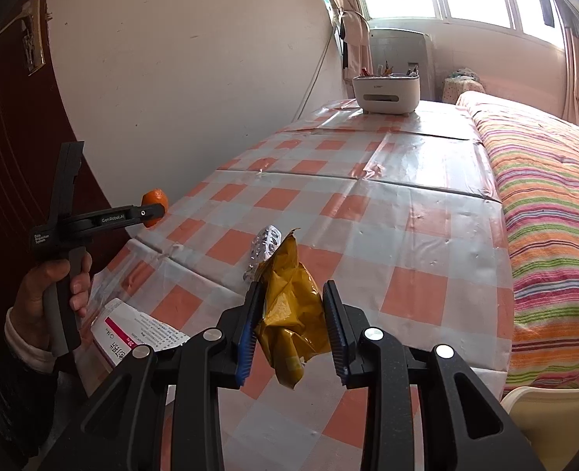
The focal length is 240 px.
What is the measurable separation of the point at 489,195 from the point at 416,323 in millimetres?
242

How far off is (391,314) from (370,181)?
0.224 m

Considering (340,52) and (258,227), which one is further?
(340,52)

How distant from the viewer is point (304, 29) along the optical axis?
2.918ft

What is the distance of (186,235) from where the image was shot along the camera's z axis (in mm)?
350

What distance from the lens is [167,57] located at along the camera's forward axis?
0.482 meters

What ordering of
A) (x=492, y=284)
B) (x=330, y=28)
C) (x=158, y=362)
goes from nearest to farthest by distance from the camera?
(x=158, y=362) → (x=492, y=284) → (x=330, y=28)

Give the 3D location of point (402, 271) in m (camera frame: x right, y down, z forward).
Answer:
(0.109, 0.035, 0.213)

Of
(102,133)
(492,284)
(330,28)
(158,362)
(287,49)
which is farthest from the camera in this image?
(330,28)

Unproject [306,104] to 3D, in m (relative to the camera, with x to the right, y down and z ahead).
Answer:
(0.081, -0.644, 1.055)

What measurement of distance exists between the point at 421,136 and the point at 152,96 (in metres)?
0.695

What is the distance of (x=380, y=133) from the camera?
0.493 m

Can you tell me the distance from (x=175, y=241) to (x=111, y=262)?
152mm

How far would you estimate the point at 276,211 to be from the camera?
1.118ft

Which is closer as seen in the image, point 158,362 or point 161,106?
point 158,362

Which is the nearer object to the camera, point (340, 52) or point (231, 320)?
point (231, 320)

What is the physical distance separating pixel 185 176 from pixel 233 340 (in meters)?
0.698

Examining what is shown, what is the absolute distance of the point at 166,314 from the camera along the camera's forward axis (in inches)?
9.36

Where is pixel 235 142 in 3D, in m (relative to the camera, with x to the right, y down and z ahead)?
(-0.192, -0.328, 0.788)

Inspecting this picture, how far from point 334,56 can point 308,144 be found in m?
1.127

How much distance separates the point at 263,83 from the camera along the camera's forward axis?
2.653 feet

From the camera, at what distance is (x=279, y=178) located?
0.420 metres

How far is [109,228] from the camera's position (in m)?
0.180
